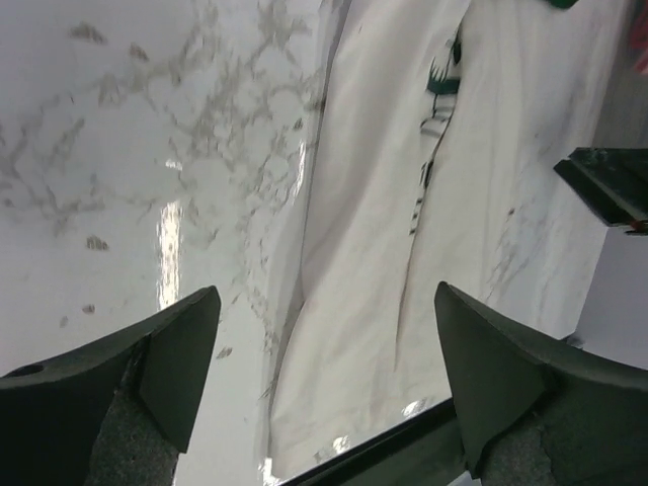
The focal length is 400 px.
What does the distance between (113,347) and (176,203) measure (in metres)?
0.133

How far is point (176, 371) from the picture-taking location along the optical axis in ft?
0.349

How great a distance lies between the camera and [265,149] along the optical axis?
231 millimetres

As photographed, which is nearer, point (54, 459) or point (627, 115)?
point (54, 459)

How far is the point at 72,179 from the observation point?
6.92 inches

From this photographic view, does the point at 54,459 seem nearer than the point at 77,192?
Yes

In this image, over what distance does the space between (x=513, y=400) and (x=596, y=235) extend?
2.243 feet

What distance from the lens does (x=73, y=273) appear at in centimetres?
18.7

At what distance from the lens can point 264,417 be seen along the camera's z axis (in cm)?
29.2

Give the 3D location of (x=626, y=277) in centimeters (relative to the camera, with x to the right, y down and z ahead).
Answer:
(53.0, 5.9, 70.1)

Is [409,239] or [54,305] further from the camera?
[409,239]

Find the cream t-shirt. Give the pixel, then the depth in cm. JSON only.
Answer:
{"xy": [405, 203], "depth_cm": 32.1}

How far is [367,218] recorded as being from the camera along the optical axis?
29.9 centimetres

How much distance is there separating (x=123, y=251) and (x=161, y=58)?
9.5 centimetres

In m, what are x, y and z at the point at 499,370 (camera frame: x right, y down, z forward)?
(0.040, 0.029, 0.092)

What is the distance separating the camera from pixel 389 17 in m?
0.258

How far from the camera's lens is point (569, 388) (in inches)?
2.56

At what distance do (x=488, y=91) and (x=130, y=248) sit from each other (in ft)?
1.033
